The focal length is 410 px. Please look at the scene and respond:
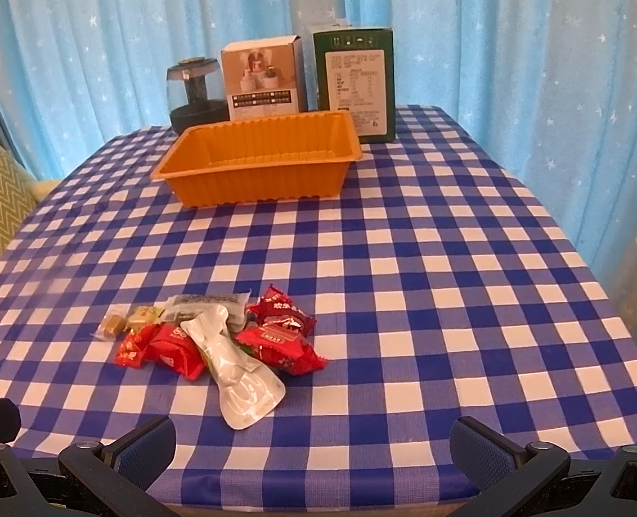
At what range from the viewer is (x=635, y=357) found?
0.989 feet

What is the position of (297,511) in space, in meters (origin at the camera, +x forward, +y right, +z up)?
(0.230, -0.013, -0.158)

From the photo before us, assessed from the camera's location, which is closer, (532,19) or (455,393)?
(455,393)

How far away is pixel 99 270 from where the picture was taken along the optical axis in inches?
18.80

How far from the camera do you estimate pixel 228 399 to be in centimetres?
29.4

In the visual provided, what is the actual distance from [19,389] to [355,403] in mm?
328

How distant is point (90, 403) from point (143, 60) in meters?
1.08

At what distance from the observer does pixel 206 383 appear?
0.33m

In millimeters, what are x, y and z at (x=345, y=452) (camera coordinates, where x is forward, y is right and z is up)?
(267, 19, -132)

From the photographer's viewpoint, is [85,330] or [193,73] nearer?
[85,330]

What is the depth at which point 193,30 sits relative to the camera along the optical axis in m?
0.97

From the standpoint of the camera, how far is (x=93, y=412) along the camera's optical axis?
306 mm

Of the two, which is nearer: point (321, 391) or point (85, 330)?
point (321, 391)

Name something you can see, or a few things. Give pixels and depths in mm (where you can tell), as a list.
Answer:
- white pouch (238, 374): 310 mm
- empty orange tray (258, 158)

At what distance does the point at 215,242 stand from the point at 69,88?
115.1cm

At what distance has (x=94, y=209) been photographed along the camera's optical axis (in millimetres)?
613

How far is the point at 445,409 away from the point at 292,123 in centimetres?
52.2

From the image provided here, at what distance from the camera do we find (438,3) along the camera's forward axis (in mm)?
777
